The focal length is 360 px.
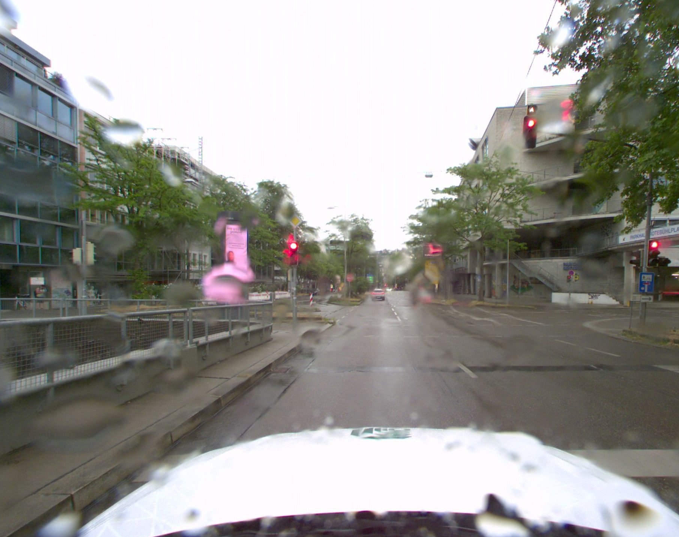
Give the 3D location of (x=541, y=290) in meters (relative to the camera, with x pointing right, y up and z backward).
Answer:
(23.00, -2.46, -38.95)

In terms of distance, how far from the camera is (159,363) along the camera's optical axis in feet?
18.2

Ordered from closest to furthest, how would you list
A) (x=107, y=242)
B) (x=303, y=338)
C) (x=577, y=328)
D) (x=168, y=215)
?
(x=303, y=338)
(x=577, y=328)
(x=168, y=215)
(x=107, y=242)

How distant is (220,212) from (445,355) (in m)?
12.8

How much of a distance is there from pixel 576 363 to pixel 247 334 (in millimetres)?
7361

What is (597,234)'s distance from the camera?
123ft

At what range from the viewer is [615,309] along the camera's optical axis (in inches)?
1018

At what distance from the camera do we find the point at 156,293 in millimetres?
33361

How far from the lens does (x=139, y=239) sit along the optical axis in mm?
30462

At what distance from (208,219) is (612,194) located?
33806 mm

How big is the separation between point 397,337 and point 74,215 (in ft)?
97.7

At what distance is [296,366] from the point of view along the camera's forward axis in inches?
295

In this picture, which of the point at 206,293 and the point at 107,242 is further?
the point at 206,293

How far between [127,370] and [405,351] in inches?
241

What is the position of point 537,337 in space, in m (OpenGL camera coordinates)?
(6.41, -2.20, -10.97)

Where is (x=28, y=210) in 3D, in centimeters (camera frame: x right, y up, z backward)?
(-2051, 371, -2687)

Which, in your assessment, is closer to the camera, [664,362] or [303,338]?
[664,362]

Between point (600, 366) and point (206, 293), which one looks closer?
point (600, 366)

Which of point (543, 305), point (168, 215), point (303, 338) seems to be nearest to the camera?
point (303, 338)

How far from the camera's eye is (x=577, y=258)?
3586 cm

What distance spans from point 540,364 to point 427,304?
3049cm

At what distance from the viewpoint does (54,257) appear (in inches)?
1131

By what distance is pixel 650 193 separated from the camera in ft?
41.5
